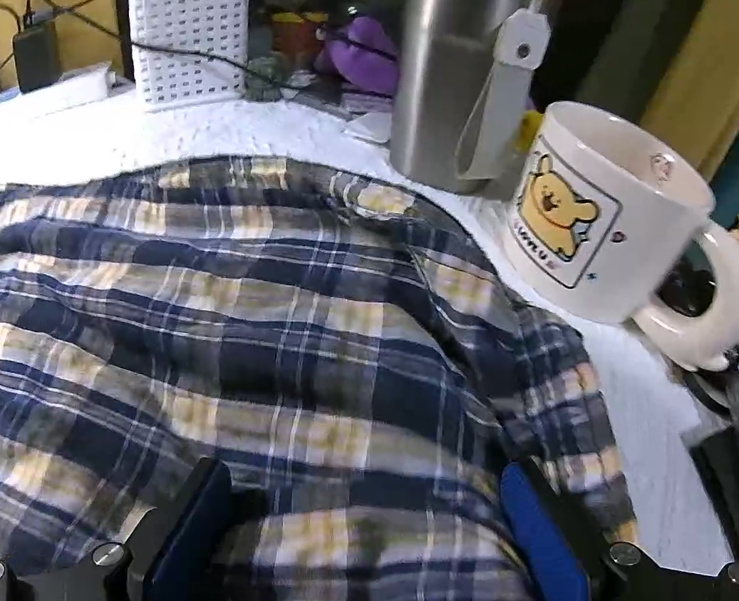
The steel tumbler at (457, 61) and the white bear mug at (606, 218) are 4.3 inches apart.
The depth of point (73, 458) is 3.9 inches.
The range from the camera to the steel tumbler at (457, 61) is 7.9 inches.
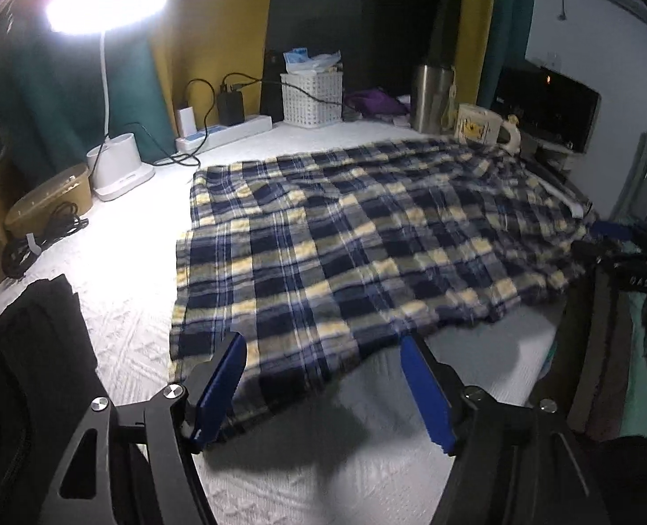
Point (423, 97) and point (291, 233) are 17.3 inches apart.
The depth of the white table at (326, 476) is 4.3 inches.
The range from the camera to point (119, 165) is 12.8 inches.
